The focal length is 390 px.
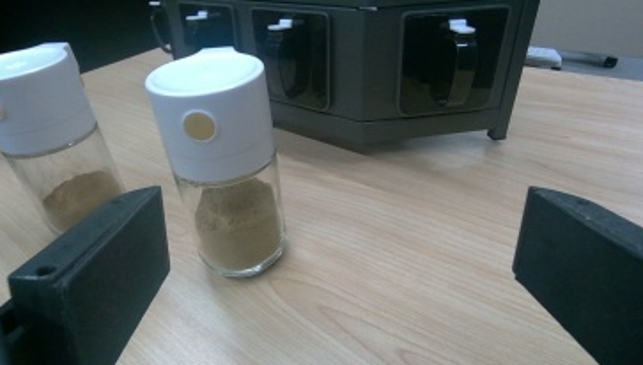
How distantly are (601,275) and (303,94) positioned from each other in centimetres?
30.1

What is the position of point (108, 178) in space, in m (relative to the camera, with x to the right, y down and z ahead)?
(-0.161, -0.003, 0.284)

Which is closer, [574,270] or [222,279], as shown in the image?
[574,270]

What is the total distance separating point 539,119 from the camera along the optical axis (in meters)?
0.407

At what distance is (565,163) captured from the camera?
0.339 metres

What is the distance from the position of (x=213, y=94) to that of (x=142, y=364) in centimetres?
14.9

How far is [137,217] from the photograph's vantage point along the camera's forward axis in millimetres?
79

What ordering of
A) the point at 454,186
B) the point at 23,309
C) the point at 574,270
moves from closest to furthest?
the point at 23,309, the point at 574,270, the point at 454,186

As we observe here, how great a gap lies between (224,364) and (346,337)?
0.067 meters

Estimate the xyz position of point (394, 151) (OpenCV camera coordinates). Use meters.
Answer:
(0.069, -0.030, 0.371)

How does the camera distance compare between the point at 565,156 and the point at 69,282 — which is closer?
the point at 69,282

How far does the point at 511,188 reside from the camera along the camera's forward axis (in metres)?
0.315

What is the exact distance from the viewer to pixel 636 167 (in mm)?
329

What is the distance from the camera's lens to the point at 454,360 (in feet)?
0.655

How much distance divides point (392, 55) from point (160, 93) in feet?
0.624

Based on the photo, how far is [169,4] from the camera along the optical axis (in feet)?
1.335

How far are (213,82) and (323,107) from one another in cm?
17.3

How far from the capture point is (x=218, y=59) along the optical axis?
20.5 centimetres

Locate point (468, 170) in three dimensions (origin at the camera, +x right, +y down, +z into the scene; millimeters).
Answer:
(127, -10, 338)

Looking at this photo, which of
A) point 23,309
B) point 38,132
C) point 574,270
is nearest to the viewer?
point 23,309

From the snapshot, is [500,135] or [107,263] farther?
[500,135]

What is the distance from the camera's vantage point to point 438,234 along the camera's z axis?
27.5 cm

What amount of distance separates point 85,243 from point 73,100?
0.715ft
